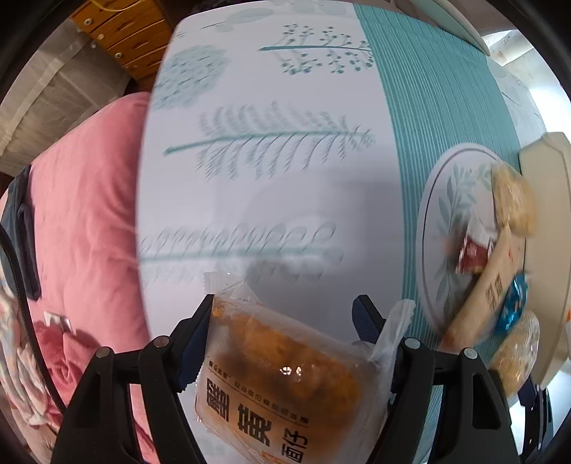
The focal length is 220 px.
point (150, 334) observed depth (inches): 5.7
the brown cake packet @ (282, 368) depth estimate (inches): 2.7
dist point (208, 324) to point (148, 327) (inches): 3.7
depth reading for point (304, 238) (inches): 5.3
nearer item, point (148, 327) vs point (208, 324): point (208, 324)
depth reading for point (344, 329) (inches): 5.4
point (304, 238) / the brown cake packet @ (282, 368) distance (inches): 3.3
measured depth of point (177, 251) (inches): 5.5
